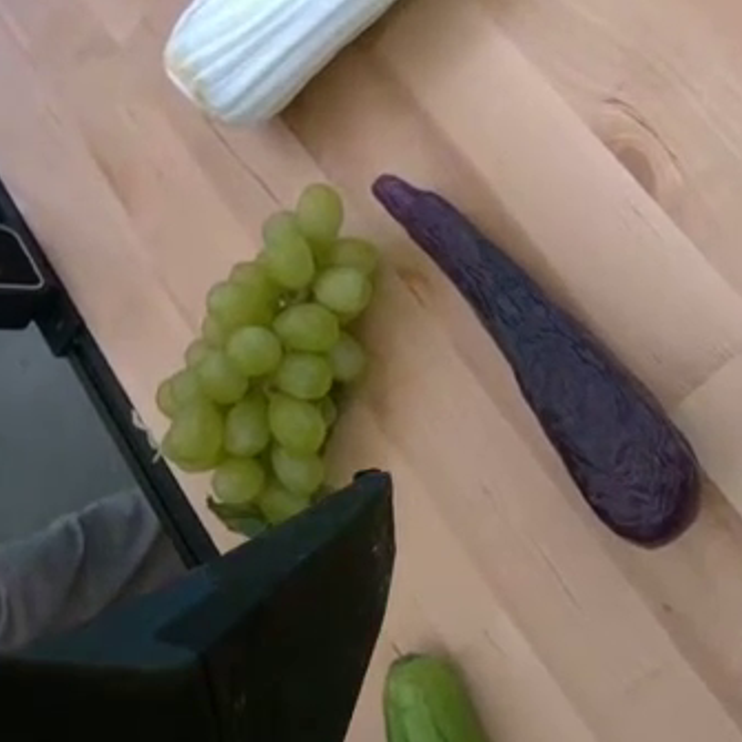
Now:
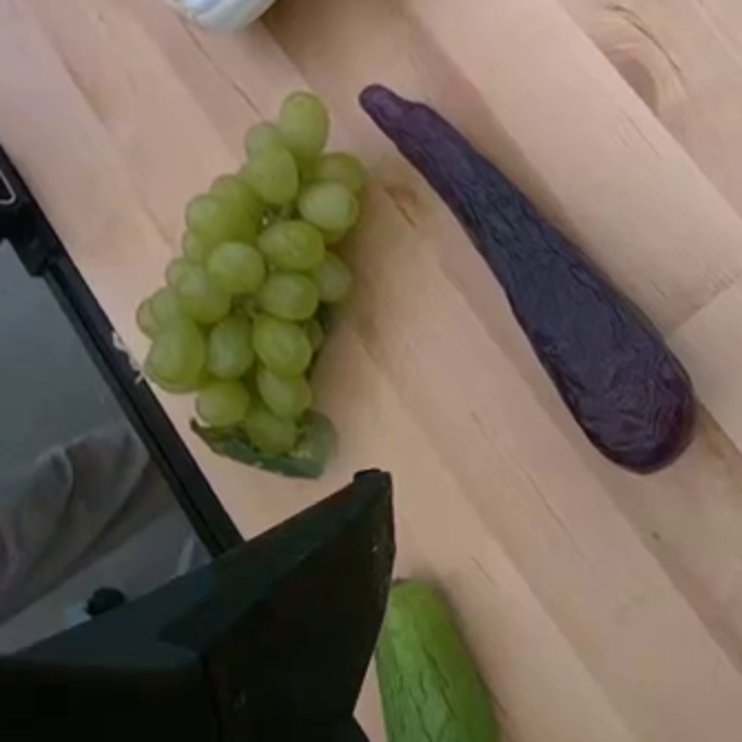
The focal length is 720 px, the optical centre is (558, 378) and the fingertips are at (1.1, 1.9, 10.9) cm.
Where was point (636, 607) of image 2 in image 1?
[649, 682]
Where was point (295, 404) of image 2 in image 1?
[309, 480]
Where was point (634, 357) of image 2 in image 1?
[638, 434]
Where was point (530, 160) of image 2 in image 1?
[536, 244]
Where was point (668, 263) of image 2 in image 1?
[669, 340]
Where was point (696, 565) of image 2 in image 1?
[708, 639]
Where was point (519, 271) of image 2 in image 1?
[526, 350]
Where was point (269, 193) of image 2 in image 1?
[286, 279]
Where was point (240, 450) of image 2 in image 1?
[254, 527]
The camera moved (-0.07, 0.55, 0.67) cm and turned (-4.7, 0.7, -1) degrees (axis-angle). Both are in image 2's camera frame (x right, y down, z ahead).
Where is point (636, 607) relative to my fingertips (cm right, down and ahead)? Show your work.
Same point in image 1: (649, 682)
Lens distortion: small
Corrected for the turn = (649, 682) rotated by (4.7, -0.7, 1) degrees = (633, 616)
Parallax in y = 616 - 607 = 9 px, too small to triangulate
Depth by eye ~ 25.4 cm
Right of the camera = (x - centre x) * depth / focal length = (636 - 558) * 25.4 / 720 = 2.8 cm
Down from the camera = (y - centre y) * depth / focal length = (607 - 378) * 25.4 / 720 = 8.1 cm
From the fingertips = (right, down, depth) - fingertips = (2.8, 8.1, 25.4) - (1.1, 1.9, 10.9) = (1.7, 6.2, 14.5) cm
Is that point where the fingertips would close? no
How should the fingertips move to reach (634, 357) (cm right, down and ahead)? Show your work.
Same point in image 1: (638, 434)
Lens distortion: small
Corrected for the turn = (638, 434) rotated by (4.7, -0.7, 1) degrees = (628, 376)
Parallax in y = 376 - 357 = 19 px
Pixels from centre = 376 - 378 = -2 px
Depth = (focal length * move down - pixels from centre * move ahead) / parallax = (720 * 0.55 - (-2) * 0.67) / 19 = (396 - (-1.34)) / 19 = 397.34 / 19 = 20.9 cm
Right of the camera = (x - centre x) * depth / focal length = (634 - 558) * 20.9 / 720 = 2.2 cm
Down from the camera = (y - centre y) * depth / focal length = (357 - 378) * 20.9 / 720 = -0.6 cm
From the fingertips = (right, down, depth) - fingertips = (2.2, -0.6, 20.9) - (1.1, 1.9, 10.9) = (1.1, -2.5, 10.0) cm
Is that point where the fingertips would close? no
